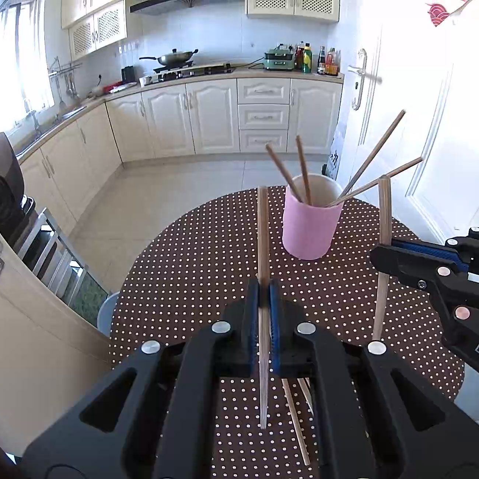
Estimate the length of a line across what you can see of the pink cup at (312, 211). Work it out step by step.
Real span ~ 12.8 cm
Edge pixels: (308, 260), (316, 174)
Apparent span = sqrt((316 - 308)**2 + (260 - 174)**2) = 86 px
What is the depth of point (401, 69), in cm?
44.0
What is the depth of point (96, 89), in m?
1.57
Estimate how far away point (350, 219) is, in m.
0.41
